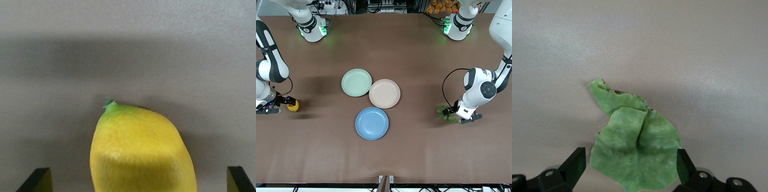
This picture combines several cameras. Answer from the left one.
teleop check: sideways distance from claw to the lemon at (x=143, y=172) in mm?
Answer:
2 to the right
